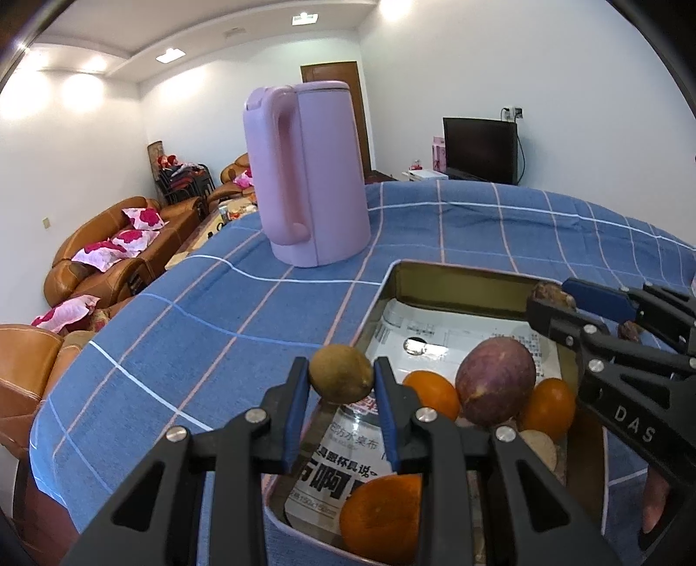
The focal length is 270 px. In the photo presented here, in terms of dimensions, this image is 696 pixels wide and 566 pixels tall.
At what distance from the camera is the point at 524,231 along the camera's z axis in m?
0.296

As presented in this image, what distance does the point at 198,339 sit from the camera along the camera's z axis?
0.222 meters

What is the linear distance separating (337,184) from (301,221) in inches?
2.27

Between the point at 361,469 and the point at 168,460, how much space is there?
105 millimetres

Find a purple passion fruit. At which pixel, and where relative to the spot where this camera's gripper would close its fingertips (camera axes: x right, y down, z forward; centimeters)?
[496,381], offset (7.8, 0.7, -2.0)

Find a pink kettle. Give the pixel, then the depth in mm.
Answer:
(305, 174), 252 mm

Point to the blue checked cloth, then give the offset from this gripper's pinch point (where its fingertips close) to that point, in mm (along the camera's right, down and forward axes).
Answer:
(174, 340), offset (-157, 6, 85)

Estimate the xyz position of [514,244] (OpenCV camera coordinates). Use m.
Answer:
(0.230, -0.070, 0.292)

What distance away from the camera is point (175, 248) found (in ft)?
6.824

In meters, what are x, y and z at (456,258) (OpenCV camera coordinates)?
(0.135, -0.045, 0.287)

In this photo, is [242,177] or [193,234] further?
[242,177]

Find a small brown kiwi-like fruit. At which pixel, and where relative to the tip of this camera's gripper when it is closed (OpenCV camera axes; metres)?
[342, 378], offset (0.001, -0.002, -0.025)

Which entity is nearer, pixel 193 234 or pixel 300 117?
pixel 300 117

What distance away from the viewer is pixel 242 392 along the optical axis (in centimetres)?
17.8

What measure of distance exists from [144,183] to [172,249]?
201.7 cm

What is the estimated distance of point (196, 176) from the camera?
3.058 m

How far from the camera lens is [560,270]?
0.790ft

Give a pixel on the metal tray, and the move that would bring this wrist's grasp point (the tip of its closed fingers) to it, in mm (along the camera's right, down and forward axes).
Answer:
[457, 279], offset (95, -50, 69)

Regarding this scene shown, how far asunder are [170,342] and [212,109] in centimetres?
431.0

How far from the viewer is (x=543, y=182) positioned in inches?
43.48

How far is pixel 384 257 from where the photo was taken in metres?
0.310

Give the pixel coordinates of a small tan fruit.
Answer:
[540, 449]

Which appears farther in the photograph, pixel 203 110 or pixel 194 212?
pixel 203 110
